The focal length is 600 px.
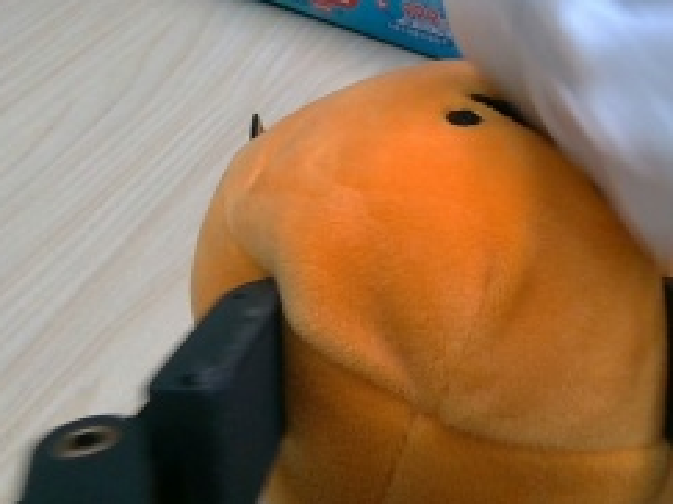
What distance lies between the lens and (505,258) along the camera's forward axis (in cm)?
7.6

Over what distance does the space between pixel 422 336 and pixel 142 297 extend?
17.2cm

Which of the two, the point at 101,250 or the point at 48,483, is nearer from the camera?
the point at 48,483

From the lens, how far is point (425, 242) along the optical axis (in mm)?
78

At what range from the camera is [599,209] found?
0.08m

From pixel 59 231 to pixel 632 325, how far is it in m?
0.23

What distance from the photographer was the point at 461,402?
0.07 meters

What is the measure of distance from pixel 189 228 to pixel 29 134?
0.11 m

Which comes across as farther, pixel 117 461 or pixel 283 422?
pixel 283 422

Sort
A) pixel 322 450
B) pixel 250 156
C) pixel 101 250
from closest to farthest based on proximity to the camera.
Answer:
pixel 322 450, pixel 250 156, pixel 101 250

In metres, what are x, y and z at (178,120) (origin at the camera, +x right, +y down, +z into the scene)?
(-0.073, -0.062, 0.298)

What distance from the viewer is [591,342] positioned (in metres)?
0.08

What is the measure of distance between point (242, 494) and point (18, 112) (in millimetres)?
297

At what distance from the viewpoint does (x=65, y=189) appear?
27.3 centimetres

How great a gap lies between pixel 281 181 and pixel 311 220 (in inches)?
0.43

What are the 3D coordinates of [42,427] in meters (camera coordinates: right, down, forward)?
(-0.090, 0.055, 0.198)

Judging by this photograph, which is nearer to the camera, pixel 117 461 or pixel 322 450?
pixel 117 461

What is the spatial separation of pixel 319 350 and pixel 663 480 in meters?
0.05

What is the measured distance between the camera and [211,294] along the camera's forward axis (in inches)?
4.03

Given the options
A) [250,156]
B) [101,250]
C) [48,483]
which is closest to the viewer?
[48,483]

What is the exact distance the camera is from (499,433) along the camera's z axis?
2.95 inches

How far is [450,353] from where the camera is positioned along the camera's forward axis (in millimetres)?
75

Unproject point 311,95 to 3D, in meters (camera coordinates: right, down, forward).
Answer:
(-0.011, -0.076, 0.302)
